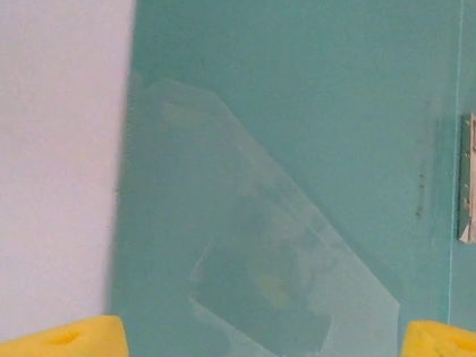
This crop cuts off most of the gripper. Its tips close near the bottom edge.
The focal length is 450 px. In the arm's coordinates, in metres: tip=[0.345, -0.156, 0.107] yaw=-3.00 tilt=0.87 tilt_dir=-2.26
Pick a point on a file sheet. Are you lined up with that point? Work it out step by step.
File sheet: pixel (263, 285)
Going straight down, the gripper lands at: (103, 285)
Gap right in the picture ≈ 0.079 m
Gap up in the picture ≈ -0.008 m
Picture right, in the arm's axes = (cos(yaw), sin(yaw)) = (cos(-3.00), sin(-3.00)) = (-0.990, -0.141)
Picture up, in the arm's axes = (-sin(yaw), cos(yaw)) = (0.141, -0.990)
Move = gap right · picture right + gap up · picture up = 0.079 · (-0.990, -0.141) + (-0.008) · (0.141, -0.990) = (-0.079, -0.003) m
Goal = tip + move = (0.345, -0.156) + (-0.079, -0.003) = (0.266, -0.159) m
Length of the move = √((-0.079)² + (-0.003)²) = 0.079 m
Lined up (within 0.02 m)? 0.079 ≥ 0.02, so no
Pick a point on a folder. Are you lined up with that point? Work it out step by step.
Folder: pixel (287, 102)
Going straight down, the gripper lands at: (103, 285)
Gap right in the picture ≈ 0.092 m
Gap up in the picture ≈ 0.084 m
Picture right, in the arm's axes = (cos(yaw), sin(yaw)) = (cos(-3.00), sin(-3.00)) = (-0.990, -0.141)
Picture up, in the arm's axes = (-sin(yaw), cos(yaw)) = (0.141, -0.990)
Move = gap right · picture right + gap up · picture up = 0.092 · (-0.990, -0.141) + 0.084 · (0.141, -0.990) = (-0.079, -0.096) m
Goal = tip + move = (0.345, -0.156) + (-0.079, -0.096) = (0.266, -0.252) m
Length of the move = √((-0.079)² + (-0.096)²) = 0.124 m
Lined up (within 0.02 m)? 0.124 ≥ 0.02, so no
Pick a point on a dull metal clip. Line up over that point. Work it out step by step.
Dull metal clip: pixel (469, 177)
Going straight down, the gripper lands at: (103, 285)
Gap right in the picture ≈ 0.275 m
Gap up in the picture ≈ 0.056 m
Picture right, in the arm's axes = (cos(yaw), sin(yaw)) = (cos(-3.00), sin(-3.00)) = (-0.990, -0.141)
Picture up, in the arm's axes = (-sin(yaw), cos(yaw)) = (0.141, -0.990)
Move = gap right · picture right + gap up · picture up = 0.275 · (-0.990, -0.141) + 0.056 · (0.141, -0.990) = (-0.264, -0.094) m
Goal = tip + move = (0.345, -0.156) + (-0.264, -0.094) = (0.081, -0.250) m
Length of the move = √((-0.264)² + (-0.094)²) = 0.280 m
Lined up to begin with (within 0.02 m)? 0.280 ≥ 0.02, so no
